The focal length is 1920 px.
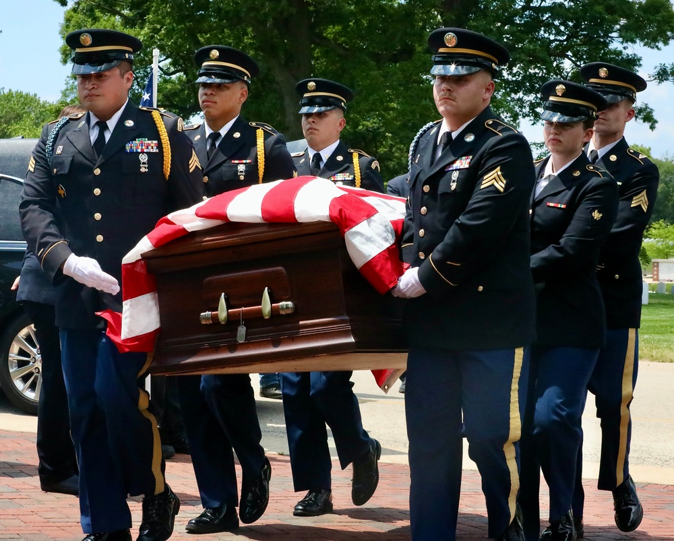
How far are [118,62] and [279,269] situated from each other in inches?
60.7

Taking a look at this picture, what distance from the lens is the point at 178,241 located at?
7912 millimetres

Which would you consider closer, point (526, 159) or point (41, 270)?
point (526, 159)

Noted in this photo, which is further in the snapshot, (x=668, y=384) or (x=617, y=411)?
(x=668, y=384)

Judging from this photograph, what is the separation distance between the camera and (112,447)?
26.9 feet

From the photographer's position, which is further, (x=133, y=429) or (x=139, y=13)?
(x=139, y=13)

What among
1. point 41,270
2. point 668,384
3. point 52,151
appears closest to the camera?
point 52,151

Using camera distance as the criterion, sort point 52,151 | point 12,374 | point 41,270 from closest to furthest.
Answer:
point 52,151, point 41,270, point 12,374

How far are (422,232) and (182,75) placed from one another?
1894 inches

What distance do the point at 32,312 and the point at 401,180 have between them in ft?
14.9

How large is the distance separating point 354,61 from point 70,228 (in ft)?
127

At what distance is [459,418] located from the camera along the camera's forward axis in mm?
7501

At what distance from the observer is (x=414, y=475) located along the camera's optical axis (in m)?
7.50

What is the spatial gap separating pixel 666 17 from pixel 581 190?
132 feet

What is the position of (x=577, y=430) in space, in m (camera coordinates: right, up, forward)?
(1.11, -0.74, 8.87)

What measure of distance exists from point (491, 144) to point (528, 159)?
0.56 feet

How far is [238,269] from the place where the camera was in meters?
7.74

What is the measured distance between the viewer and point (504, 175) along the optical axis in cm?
727

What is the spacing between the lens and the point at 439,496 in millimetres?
7417

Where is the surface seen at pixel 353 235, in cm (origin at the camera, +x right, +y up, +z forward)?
(6, 13, 717)

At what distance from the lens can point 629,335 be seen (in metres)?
10.0

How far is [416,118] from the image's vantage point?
4548 centimetres

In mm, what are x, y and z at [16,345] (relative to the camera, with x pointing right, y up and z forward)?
(-2525, -589, 15141)
